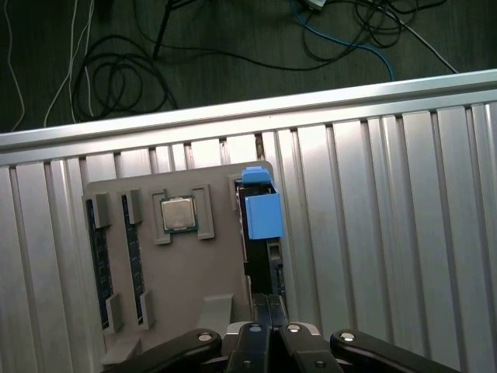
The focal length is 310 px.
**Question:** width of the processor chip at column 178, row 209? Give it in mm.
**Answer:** roughly 35 millimetres

